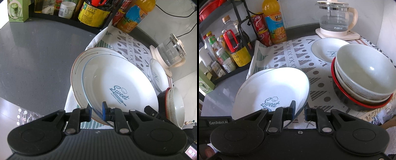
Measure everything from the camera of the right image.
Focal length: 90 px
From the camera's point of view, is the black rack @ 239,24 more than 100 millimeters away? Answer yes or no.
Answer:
yes
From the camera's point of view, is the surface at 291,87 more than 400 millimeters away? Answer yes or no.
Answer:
no
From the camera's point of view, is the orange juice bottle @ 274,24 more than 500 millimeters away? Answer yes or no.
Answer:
no
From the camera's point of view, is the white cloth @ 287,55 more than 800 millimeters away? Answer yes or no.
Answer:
no
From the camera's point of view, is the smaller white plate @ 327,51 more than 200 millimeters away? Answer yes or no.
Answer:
yes
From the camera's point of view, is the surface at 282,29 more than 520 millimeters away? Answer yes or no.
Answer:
no
